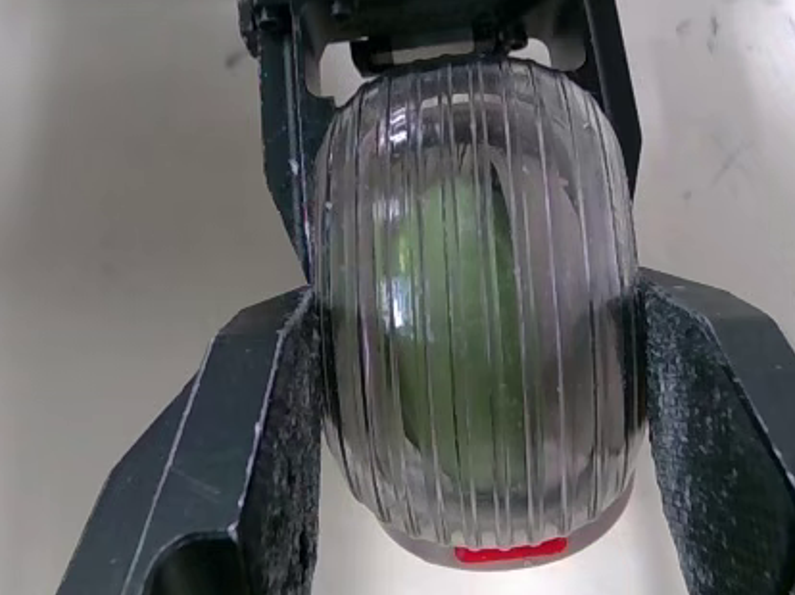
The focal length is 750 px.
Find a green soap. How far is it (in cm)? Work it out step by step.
Pixel: (448, 290)
Endpoints: (438, 185), (469, 491)
Apparent size = sqrt((469 - 438)**2 + (491 - 185)**2) = 308 px
Physical size ~ 3.5 cm
Distance = focal length * physical size / apparent size = 750 * 3.5 / 308 = 8.5 cm
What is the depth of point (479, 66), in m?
0.10
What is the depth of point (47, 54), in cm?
23.3
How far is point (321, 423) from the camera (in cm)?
9.1
